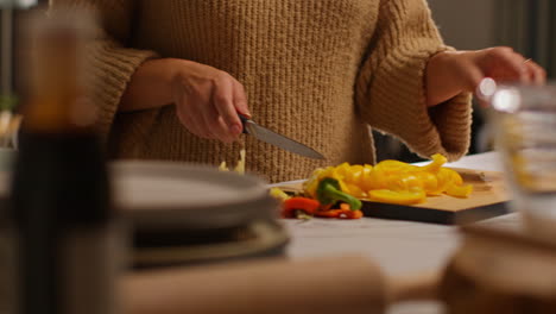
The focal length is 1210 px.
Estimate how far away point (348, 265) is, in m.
1.01
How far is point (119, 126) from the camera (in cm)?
209.7
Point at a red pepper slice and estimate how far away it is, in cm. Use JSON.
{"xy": [340, 213], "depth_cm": 151.4}
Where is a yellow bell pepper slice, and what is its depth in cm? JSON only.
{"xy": [397, 196], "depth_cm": 153.3}
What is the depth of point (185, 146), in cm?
203.7
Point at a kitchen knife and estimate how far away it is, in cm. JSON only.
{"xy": [278, 139], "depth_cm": 163.8}
